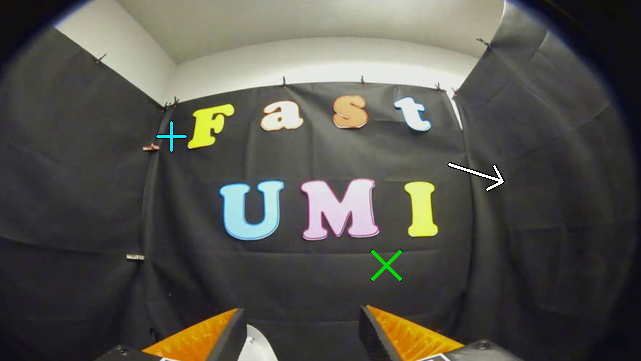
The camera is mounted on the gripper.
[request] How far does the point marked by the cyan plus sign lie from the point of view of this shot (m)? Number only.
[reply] 1.33
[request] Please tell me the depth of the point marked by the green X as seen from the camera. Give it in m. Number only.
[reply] 0.95
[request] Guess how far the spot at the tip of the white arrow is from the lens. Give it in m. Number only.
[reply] 0.94
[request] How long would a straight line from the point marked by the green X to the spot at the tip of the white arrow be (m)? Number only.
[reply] 0.80
